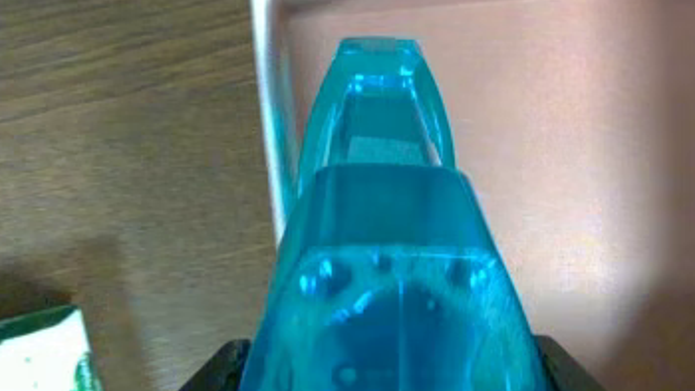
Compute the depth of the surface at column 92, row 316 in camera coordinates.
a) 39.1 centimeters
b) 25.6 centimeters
b) 25.6 centimeters
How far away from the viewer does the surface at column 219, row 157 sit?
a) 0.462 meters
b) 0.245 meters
b) 0.245 meters
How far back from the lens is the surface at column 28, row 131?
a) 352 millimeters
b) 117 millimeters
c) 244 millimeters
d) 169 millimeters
c) 244 millimeters
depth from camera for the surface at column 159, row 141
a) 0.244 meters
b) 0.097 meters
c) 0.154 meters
a) 0.244 meters
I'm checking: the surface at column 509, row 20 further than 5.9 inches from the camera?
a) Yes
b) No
a) Yes
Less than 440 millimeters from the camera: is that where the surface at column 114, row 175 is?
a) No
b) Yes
b) Yes
